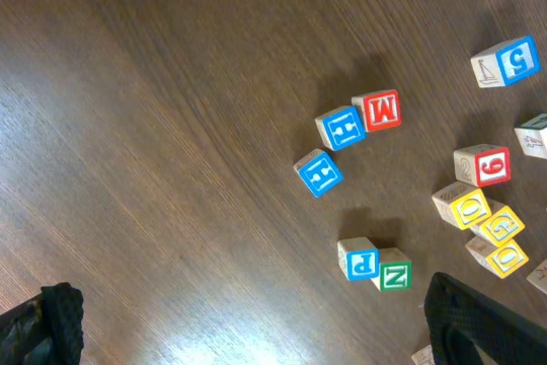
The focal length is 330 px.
If you subtract the horizontal image position of the red-faced cube at pixel column 482, row 161 from that of the blue-faced cube at pixel column 320, row 173, measured from the left edge, is the result positive?
Options: yes | no
-> no
Would a person facing the camera need to reach to their left to get the red-faced cube at pixel column 482, row 161?
Options: yes | no
-> yes
Ranked by vertical place in the image, with rank 1 nearest the top edge, which of the green-faced cube at pixel column 392, row 280 or the blue-faced cube at pixel column 320, row 173 has the lower-numbered rank?
Options: the green-faced cube | the blue-faced cube
-> the blue-faced cube
In pixel coordinates with the origin at the top-left and y increasing downward, which has the smaller y value: the green-faced cube at pixel column 392, row 280 or the red-faced cube at pixel column 482, row 161?
Options: the red-faced cube | the green-faced cube
-> the red-faced cube
